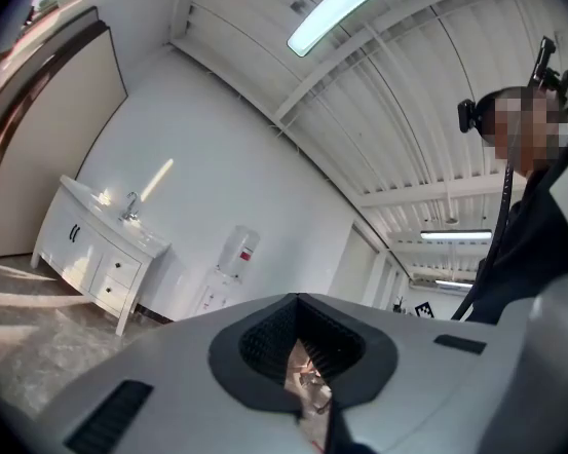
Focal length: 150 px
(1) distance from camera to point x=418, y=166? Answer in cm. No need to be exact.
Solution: around 155 cm
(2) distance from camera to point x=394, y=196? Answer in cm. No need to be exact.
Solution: around 213 cm
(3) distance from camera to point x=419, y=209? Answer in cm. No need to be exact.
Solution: around 217 cm
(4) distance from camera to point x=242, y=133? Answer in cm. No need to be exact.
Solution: around 183 cm
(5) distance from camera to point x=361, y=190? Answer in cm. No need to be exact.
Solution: around 261 cm
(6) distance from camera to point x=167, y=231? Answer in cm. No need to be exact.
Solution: around 144 cm
